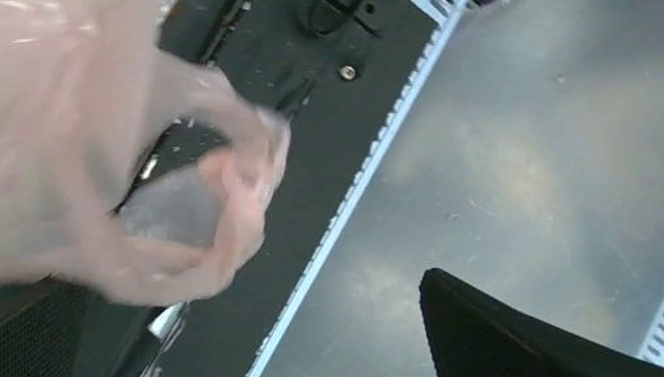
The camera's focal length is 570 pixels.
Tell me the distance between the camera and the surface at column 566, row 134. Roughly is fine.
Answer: 47 centimeters
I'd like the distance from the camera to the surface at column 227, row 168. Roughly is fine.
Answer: 31 centimeters
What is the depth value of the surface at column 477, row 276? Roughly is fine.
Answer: 43 centimeters
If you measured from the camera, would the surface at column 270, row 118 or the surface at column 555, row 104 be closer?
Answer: the surface at column 270, row 118
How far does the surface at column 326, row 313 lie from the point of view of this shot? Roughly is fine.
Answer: 37 centimeters
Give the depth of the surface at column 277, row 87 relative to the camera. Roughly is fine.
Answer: 34 centimeters
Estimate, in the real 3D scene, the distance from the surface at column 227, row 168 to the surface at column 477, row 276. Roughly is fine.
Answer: 22 centimeters
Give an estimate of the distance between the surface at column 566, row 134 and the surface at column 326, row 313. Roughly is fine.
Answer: 24 centimeters
